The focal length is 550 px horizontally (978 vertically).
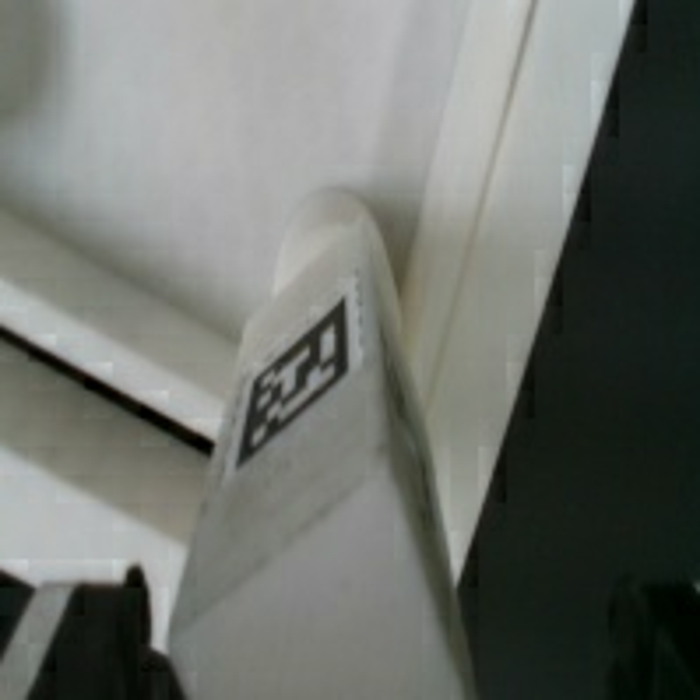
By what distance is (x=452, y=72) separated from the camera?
0.492 ft

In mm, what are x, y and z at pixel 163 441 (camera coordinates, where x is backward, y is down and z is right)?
(-157, 15, -53)

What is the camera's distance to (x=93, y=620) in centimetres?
7.6

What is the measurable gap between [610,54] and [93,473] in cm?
13.8

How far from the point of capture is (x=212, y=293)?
0.157 m

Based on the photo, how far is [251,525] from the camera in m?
0.070

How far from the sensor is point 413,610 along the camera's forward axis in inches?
2.57

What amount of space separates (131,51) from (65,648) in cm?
9.9

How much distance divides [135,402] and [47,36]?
0.195 ft

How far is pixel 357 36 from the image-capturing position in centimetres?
14.7

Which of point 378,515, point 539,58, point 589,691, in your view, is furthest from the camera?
point 589,691

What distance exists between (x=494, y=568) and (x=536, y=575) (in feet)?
0.047

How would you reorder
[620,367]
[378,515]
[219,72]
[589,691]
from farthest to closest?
[589,691]
[620,367]
[219,72]
[378,515]

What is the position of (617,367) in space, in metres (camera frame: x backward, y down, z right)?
(-0.173, 0.003, 0.082)

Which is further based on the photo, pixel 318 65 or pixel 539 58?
pixel 318 65

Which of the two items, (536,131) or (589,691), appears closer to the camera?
(536,131)

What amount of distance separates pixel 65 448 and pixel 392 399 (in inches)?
4.08

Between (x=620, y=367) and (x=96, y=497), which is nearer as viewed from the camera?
(x=96, y=497)

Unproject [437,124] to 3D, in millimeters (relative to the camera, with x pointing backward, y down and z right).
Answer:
(-153, -35, 24)

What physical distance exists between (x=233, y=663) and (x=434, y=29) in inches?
4.44

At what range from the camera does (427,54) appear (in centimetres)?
14.9

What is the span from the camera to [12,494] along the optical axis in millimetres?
138

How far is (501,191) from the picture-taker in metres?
0.131
